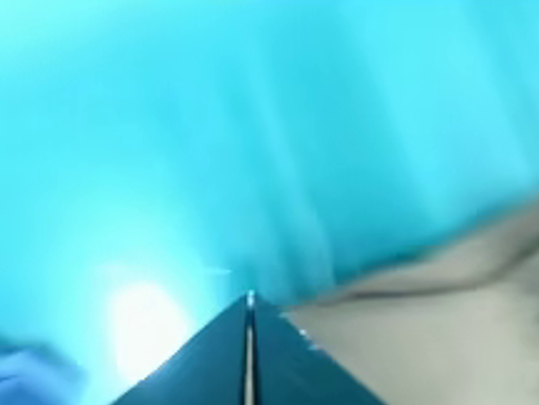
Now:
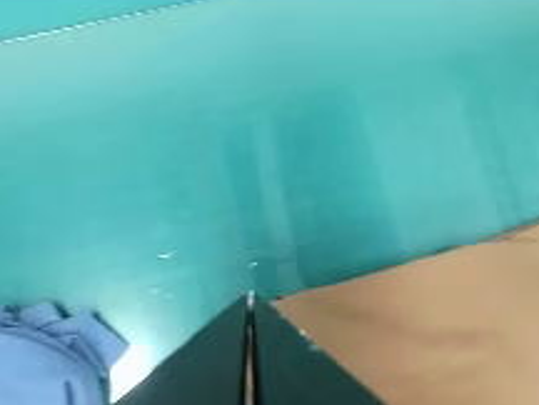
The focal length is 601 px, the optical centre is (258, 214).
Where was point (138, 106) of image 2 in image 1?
[42, 82]
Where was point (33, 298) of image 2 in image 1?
out of view
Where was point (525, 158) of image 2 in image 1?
[538, 104]
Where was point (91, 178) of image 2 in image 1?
out of view
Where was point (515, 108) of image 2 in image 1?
[524, 38]
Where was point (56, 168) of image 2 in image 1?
out of view
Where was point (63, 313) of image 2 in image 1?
out of view
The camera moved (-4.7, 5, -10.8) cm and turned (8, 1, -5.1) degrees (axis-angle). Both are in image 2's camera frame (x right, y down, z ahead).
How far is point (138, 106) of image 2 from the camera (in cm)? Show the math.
In image 1: (42, 82)
Lens distortion: small
With the camera's turn undone = (42, 82) rotated by (-8, -1, 5.1) degrees = (44, 149)
Shift in x = 44 - 138 = -94 px
Pixels from centre = 44 - 258 = -214 px
Depth = (focal length · move right - pixels from centre · move ahead) / shift = (601 · (-4.7) - (-214) · (-10.8)) / (-94) = (-2824.7 - 2311.2) / (-94) = -5135.9 / (-94) = 54.6 cm
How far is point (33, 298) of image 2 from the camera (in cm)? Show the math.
In image 1: out of view, so can't triangulate
Depth by eye ≈ 49.2 cm
